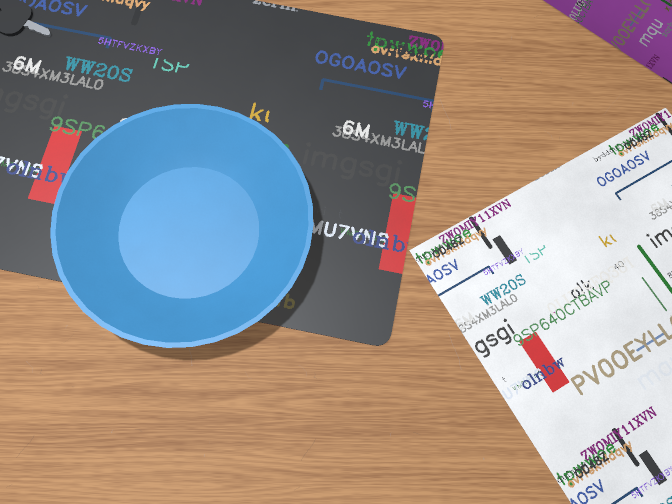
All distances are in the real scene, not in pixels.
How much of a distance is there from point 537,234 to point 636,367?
0.333ft

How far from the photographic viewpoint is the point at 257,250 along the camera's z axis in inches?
17.73

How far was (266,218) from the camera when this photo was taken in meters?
0.455

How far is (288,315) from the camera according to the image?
1.453ft

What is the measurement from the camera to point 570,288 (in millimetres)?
453

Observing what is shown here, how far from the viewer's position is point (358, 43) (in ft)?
1.656

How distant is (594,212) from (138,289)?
295mm

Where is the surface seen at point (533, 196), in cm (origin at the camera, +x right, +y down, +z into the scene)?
(13.0, -3.7, 47.2)

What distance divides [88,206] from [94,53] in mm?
120

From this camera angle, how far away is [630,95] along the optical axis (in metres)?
0.498

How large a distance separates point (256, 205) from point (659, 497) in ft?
0.975

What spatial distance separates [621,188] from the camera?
47.5 cm

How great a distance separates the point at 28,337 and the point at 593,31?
0.430 m

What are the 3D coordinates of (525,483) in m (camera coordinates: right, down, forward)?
(0.110, 0.134, 0.416)

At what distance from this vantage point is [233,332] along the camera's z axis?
41.3 centimetres

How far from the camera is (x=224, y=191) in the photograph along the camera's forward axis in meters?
0.463

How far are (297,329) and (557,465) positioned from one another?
17.3cm

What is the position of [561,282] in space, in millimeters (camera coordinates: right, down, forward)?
(143, 19, 454)
